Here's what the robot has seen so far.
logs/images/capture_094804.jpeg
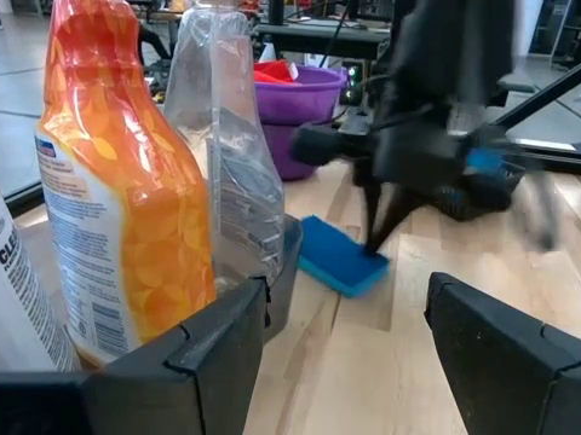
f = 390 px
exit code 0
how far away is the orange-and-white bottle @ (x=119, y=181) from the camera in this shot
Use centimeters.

19.4cm

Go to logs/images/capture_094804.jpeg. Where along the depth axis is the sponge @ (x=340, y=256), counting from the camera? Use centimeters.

37.1cm

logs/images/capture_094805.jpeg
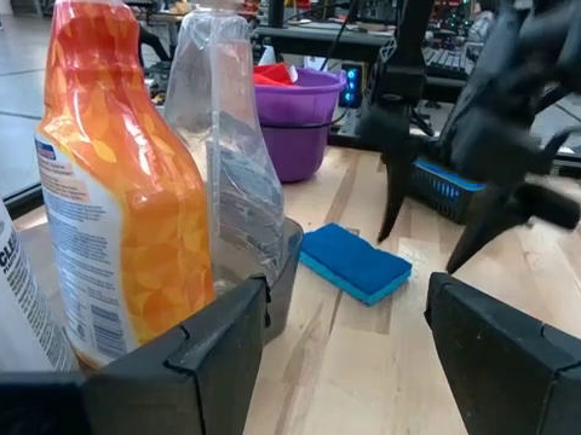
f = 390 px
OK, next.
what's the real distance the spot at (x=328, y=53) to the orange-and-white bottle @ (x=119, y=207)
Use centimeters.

96.7cm

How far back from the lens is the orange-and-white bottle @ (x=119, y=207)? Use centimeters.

19.4cm

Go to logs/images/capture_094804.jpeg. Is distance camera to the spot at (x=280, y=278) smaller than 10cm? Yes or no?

no

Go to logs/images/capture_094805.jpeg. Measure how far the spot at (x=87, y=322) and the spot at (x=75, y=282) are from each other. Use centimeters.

2.4cm

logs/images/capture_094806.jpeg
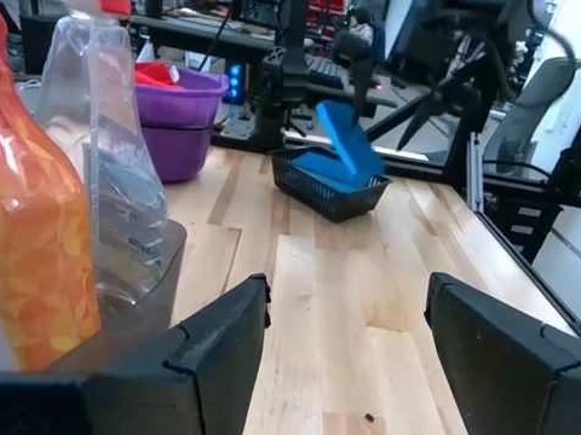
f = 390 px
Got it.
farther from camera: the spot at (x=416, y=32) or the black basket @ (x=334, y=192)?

the black basket @ (x=334, y=192)

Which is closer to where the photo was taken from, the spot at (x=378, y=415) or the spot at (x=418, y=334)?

the spot at (x=378, y=415)

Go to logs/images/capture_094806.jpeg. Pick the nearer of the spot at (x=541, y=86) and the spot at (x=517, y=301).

the spot at (x=517, y=301)

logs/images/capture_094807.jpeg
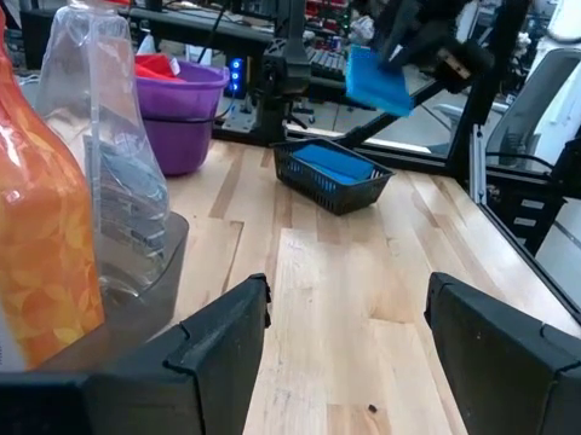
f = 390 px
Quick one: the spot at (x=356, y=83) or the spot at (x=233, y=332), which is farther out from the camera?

the spot at (x=356, y=83)

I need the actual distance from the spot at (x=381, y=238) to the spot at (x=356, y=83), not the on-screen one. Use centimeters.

19.6cm

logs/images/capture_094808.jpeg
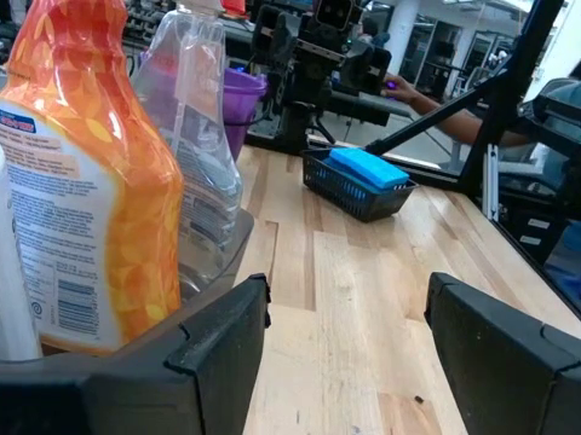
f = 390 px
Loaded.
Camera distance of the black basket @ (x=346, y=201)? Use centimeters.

55.0cm

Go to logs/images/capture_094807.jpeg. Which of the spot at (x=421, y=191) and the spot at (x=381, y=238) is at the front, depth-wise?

the spot at (x=381, y=238)

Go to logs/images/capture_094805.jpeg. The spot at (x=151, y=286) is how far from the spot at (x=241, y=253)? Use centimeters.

6.1cm

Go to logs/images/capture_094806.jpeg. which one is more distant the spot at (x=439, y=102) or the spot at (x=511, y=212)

the spot at (x=511, y=212)

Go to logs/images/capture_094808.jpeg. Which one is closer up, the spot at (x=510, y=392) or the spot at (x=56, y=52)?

the spot at (x=510, y=392)

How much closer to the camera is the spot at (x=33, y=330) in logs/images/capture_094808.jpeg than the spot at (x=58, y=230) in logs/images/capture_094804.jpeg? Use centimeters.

3.4cm

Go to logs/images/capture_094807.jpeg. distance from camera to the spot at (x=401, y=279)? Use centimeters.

41.3cm

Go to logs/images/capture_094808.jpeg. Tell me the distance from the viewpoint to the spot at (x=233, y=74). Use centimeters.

59.6cm

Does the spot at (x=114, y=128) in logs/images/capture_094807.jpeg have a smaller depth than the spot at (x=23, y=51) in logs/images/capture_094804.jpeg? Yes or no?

yes

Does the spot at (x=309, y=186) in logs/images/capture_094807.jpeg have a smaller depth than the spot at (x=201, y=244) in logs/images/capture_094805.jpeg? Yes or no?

no

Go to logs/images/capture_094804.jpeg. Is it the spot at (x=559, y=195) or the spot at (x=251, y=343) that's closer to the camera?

the spot at (x=251, y=343)

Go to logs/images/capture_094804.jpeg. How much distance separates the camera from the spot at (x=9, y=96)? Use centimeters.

412.0cm

